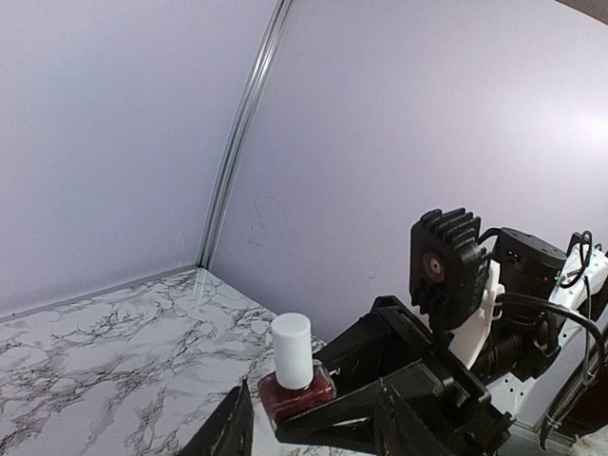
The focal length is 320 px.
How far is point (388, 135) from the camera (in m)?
0.648
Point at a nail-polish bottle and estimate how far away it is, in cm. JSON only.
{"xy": [300, 384], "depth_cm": 12.9}
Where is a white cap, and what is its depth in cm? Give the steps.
Pixel: (290, 328)
Opposite edges: (274, 352), (310, 350)
Span in pixels = √((310 − 274)² + (352 − 350)²) = 36 px
True span ≈ 1.4 cm
Distance from the camera = focal length × true span ÷ span in pixels = 320 × 1.4 ÷ 36 = 12.4 cm
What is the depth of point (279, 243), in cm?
79.6
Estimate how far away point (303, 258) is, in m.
0.771
